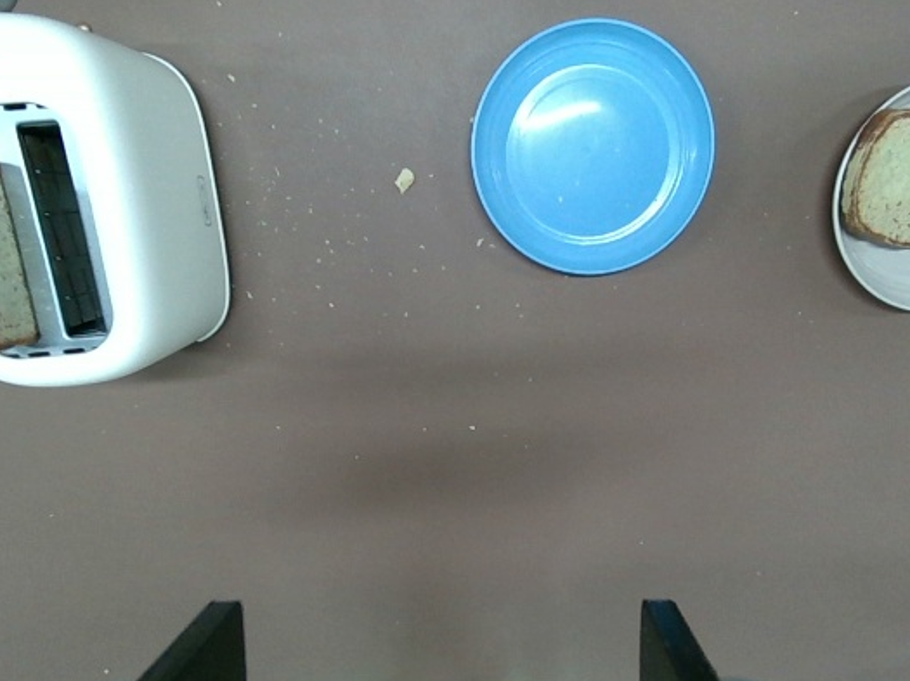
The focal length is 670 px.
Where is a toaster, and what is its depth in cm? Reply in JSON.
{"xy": [91, 123], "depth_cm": 39.2}
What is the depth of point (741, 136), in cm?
56.8
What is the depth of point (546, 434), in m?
0.624
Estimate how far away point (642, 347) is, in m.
0.608
